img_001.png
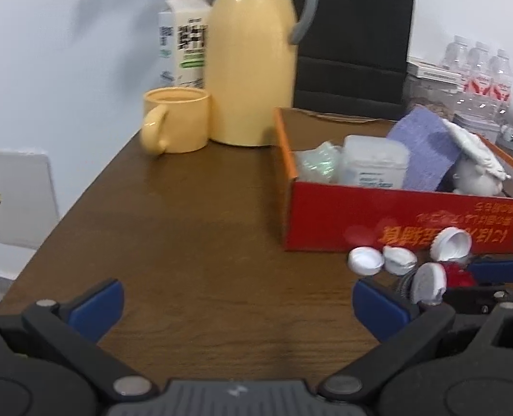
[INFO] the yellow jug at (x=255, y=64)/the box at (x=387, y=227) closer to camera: box
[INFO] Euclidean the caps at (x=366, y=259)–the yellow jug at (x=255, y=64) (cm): 31.5
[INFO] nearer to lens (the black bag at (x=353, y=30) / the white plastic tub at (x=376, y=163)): white plastic tub
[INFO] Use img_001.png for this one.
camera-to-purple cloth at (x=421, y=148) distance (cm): 39.4
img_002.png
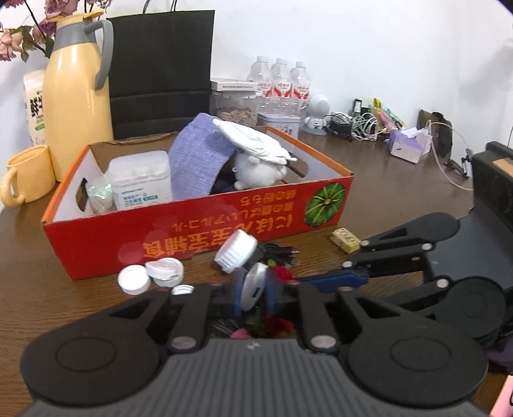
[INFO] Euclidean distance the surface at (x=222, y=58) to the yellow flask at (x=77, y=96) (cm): 42.0
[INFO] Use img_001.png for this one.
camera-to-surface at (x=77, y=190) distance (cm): 89.0
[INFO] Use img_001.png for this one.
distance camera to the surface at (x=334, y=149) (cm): 39.1
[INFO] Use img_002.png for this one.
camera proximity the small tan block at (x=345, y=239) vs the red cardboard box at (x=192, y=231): red cardboard box
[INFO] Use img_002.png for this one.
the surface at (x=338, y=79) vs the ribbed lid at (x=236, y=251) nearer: ribbed lid at (x=236, y=251)
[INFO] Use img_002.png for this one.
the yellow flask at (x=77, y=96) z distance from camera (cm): 27.8
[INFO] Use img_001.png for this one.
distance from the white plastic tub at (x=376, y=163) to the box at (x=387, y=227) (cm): 6.9
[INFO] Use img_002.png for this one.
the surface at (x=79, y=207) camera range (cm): 22.4
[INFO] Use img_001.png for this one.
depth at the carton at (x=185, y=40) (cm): 53.4
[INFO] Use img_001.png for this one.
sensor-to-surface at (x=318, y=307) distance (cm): 26.7
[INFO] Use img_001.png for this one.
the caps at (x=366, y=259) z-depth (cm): 30.4
